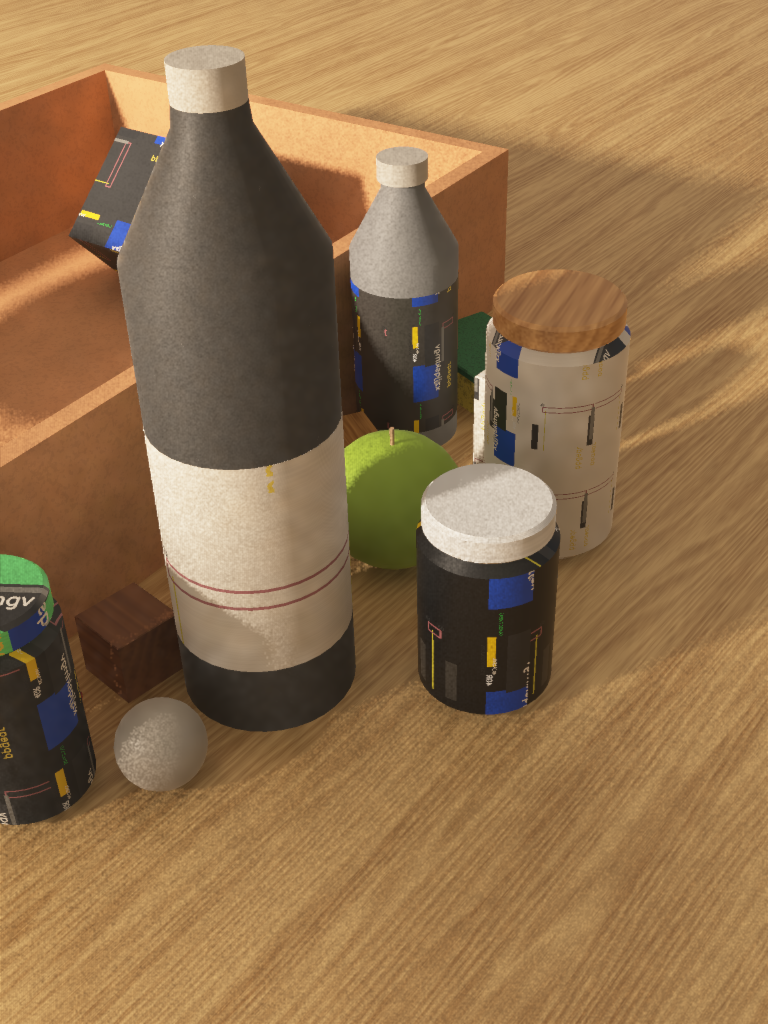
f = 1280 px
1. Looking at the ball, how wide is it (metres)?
0.041
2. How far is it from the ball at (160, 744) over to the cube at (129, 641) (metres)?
0.073
